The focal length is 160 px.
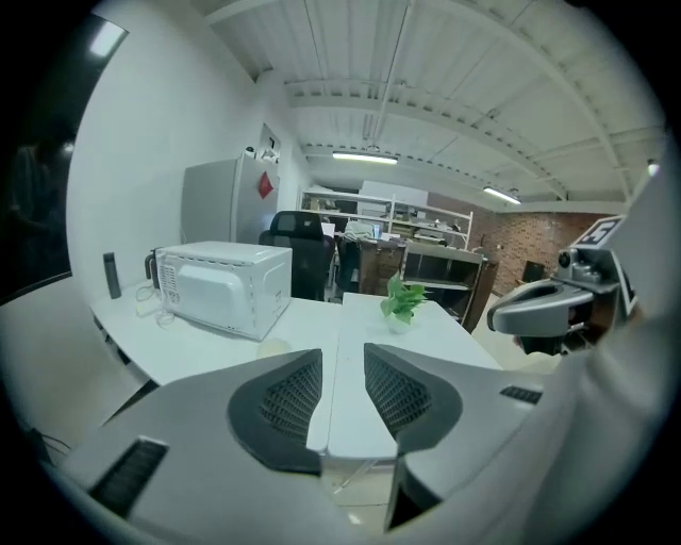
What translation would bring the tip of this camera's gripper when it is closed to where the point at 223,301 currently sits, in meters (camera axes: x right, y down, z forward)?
(-0.339, 0.038, 0.278)

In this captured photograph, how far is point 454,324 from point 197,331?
3.546ft

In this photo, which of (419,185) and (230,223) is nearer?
(230,223)

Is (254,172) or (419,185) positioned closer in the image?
(254,172)

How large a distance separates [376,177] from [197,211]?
147.50 inches

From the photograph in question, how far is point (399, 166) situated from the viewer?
134.09 inches

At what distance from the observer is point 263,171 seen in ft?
3.091

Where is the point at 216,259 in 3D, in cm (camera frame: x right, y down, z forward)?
(-34.6, -2.8, 37.9)

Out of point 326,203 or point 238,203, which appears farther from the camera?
point 326,203

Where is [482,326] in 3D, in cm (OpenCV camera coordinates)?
(229.1, 93.1, 204.4)

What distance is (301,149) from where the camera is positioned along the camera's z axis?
2.867 m

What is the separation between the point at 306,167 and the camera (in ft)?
11.244

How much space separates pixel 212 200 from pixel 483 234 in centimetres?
631.0

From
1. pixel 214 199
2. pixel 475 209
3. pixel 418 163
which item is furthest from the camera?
pixel 475 209

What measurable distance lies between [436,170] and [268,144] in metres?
3.431

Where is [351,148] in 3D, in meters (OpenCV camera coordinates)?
(0.209, -2.584, 2.959)

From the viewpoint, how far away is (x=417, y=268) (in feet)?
5.222

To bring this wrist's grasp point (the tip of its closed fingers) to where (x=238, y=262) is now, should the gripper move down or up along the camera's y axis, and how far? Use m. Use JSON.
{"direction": "up", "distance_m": 0.071}

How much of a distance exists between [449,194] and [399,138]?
220.5 centimetres

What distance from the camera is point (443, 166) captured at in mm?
2915

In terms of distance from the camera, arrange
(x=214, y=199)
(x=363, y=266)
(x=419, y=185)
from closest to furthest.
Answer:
(x=214, y=199) < (x=363, y=266) < (x=419, y=185)

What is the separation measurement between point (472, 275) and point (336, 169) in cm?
363.2

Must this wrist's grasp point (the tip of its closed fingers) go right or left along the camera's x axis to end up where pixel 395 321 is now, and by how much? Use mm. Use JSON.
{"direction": "right", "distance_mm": 200}

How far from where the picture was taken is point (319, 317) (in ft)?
2.104

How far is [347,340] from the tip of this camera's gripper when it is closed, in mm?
464

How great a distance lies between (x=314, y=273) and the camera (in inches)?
41.00

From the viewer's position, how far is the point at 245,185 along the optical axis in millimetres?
815
